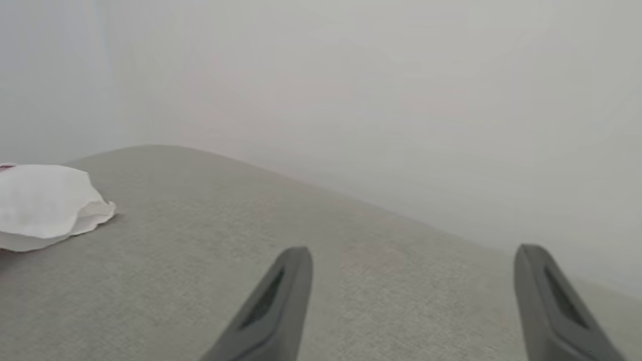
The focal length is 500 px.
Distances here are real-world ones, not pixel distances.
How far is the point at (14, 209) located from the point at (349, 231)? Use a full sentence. Measured point to point, the point at (14, 209) and the point at (349, 231) are 260 millimeters apart.
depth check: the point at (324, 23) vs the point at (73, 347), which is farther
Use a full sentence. In terms of distance to the camera, between the point at (324, 23) and the point at (73, 347) the larger belongs to the point at (324, 23).
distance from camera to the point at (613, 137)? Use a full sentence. In this image, the depth of the point at (613, 137) is roughly 450 millimeters.
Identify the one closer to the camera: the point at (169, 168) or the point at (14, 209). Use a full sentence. Comparing how far the point at (169, 168) and the point at (14, 209) are from the camera, the nearer is the point at (14, 209).
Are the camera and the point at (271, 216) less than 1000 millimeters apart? yes
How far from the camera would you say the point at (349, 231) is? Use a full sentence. The point at (349, 231) has a depth from the camera of 444 millimeters.
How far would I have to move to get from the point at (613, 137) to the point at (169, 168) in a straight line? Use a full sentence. distance from the point at (613, 137) to the point at (169, 168) is roughly 464 millimeters
